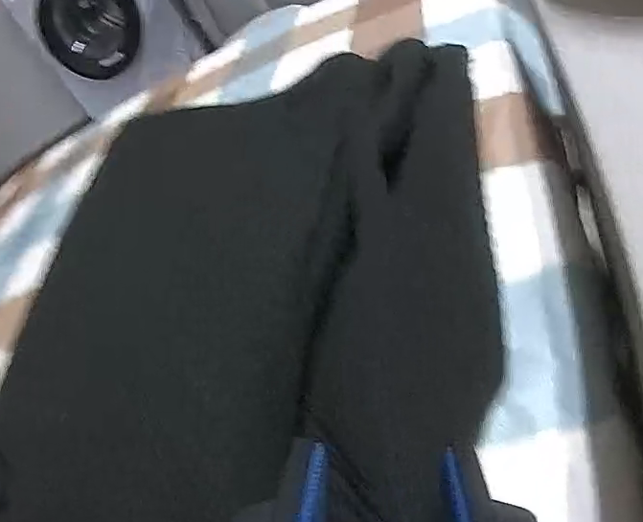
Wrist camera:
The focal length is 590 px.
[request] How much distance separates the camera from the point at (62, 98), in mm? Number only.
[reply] 2399
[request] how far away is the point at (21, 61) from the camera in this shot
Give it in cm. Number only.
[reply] 226.5
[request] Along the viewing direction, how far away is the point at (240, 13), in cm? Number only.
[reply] 175.0
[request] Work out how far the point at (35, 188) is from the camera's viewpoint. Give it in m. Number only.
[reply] 0.641
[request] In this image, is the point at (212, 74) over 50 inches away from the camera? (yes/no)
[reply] no
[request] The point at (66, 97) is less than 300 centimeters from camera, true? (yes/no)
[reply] yes
